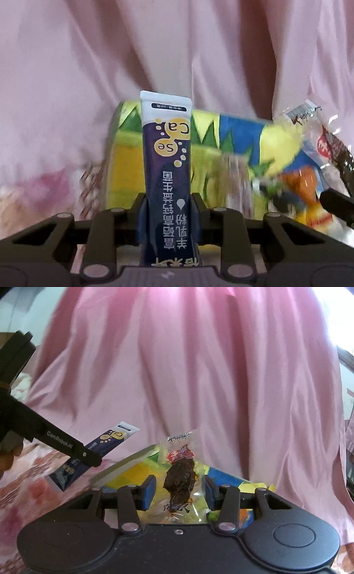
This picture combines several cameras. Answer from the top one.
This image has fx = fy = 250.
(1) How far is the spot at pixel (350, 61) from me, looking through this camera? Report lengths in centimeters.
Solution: 44.4cm
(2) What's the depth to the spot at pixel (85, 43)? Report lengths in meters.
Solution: 0.364m
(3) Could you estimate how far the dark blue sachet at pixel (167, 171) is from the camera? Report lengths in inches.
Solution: 5.1in
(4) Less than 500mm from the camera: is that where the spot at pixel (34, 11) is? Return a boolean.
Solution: true
